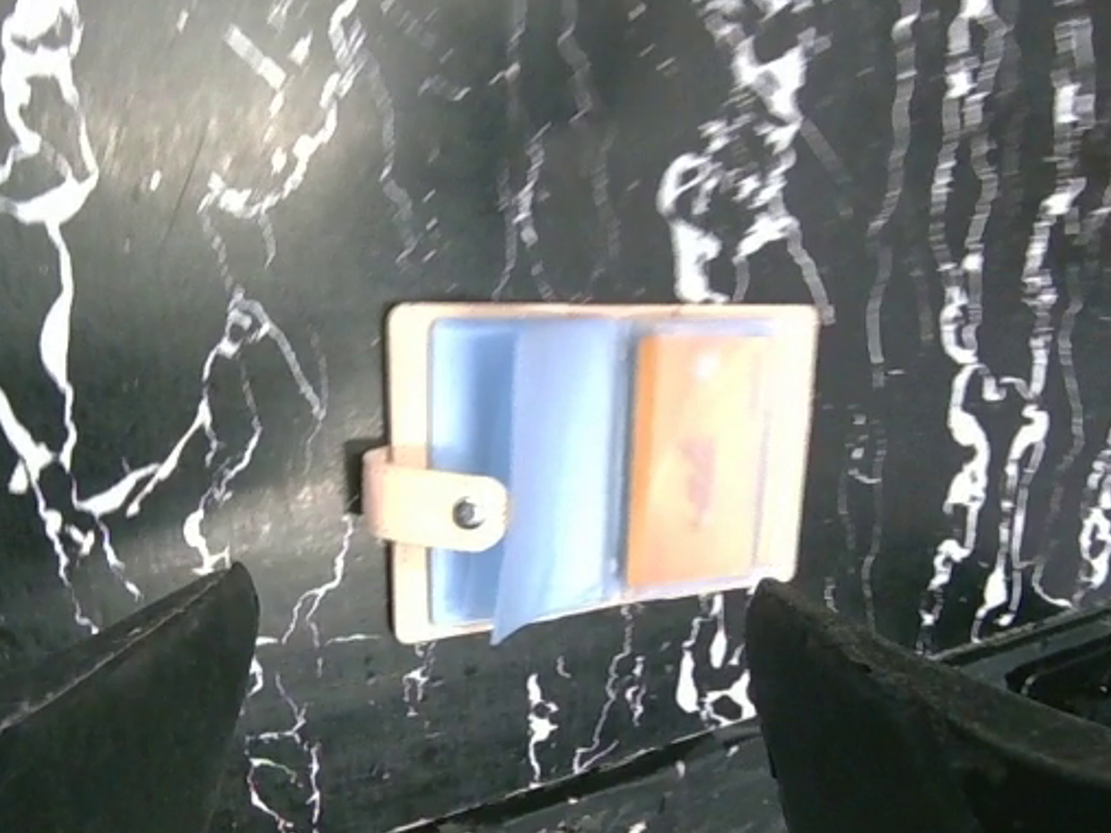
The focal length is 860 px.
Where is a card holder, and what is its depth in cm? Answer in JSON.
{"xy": [589, 455], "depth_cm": 27.3}
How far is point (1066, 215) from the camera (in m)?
0.37
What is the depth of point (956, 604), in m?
0.39
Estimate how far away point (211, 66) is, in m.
0.21
